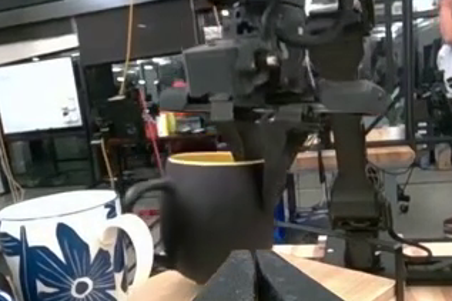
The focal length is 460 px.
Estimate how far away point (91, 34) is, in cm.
489.4
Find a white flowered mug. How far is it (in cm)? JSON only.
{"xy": [77, 266], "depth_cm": 27.5}
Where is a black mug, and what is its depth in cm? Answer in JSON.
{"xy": [216, 207], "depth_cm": 39.8}
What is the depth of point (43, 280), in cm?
27.0
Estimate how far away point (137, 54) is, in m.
4.881
